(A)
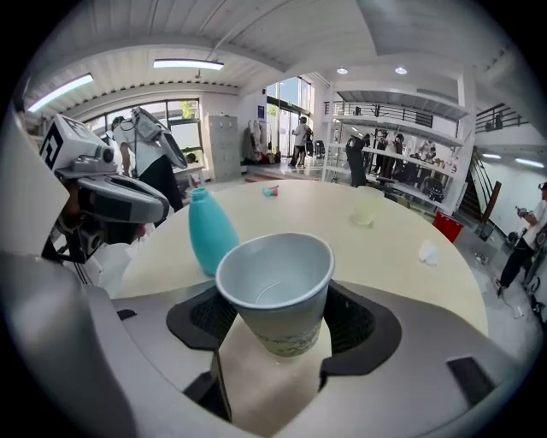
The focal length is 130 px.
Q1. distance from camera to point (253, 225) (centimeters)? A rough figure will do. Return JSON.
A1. {"value_cm": 34}

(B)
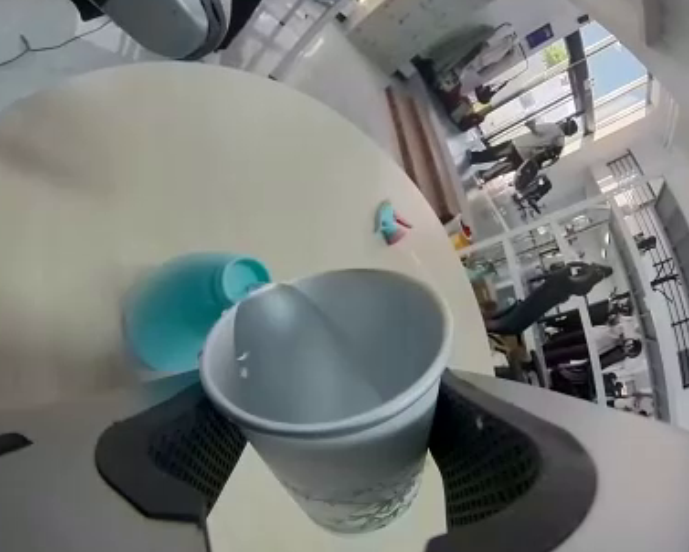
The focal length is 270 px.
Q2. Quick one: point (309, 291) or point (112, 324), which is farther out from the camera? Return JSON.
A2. {"value": "point (112, 324)"}

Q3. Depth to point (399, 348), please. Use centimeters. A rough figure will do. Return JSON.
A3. {"value_cm": 9}

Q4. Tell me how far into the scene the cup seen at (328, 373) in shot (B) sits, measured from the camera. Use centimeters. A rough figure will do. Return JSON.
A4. {"value_cm": 10}

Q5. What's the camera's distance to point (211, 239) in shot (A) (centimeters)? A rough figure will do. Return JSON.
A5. {"value_cm": 17}

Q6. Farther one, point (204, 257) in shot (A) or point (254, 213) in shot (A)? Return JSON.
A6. {"value": "point (254, 213) in shot (A)"}

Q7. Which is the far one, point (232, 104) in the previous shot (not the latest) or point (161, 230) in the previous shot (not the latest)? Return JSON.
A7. {"value": "point (232, 104) in the previous shot (not the latest)"}

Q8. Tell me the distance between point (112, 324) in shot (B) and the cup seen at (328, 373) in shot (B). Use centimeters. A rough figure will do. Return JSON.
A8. {"value_cm": 18}

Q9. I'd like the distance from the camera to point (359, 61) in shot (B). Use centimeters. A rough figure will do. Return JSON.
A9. {"value_cm": 268}

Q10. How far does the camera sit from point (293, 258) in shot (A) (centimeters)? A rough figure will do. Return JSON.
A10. {"value_cm": 10}

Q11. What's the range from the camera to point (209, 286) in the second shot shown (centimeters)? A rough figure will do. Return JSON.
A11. {"value_cm": 11}

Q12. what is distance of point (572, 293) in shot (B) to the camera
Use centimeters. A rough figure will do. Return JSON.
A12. {"value_cm": 122}

